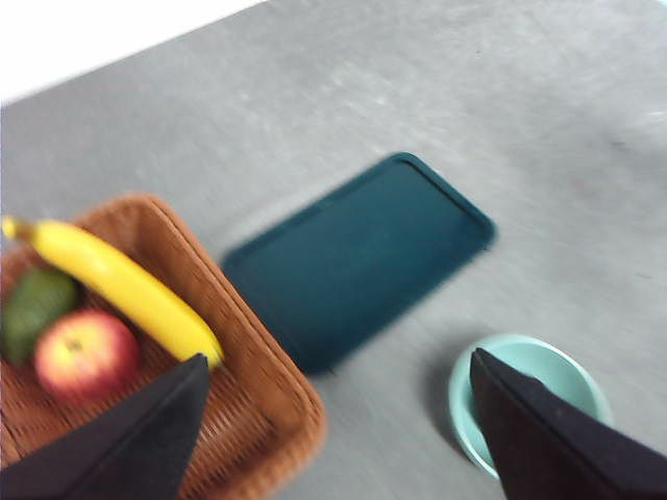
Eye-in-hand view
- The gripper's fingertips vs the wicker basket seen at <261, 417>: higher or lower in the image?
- Higher
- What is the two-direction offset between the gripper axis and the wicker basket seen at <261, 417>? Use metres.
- Left by 0.068 metres / down by 0.197 metres
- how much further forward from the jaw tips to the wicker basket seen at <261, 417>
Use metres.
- 0.216 metres
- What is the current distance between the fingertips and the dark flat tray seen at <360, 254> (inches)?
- 14.7 inches
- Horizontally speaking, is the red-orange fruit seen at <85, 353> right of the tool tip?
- Nope
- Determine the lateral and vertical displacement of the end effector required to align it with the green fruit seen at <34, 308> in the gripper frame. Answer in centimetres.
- Left by 24.5 centimetres / down by 10.5 centimetres
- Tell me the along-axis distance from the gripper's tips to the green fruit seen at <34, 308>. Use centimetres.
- 23.3 centimetres
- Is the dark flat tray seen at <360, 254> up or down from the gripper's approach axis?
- Down
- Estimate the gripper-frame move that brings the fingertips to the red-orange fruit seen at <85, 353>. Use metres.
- Left by 0.187 metres / down by 0.121 metres / forward by 0.194 metres
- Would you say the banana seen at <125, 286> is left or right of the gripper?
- Left
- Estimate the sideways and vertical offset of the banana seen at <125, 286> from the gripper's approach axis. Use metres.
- Left by 0.182 metres / down by 0.097 metres
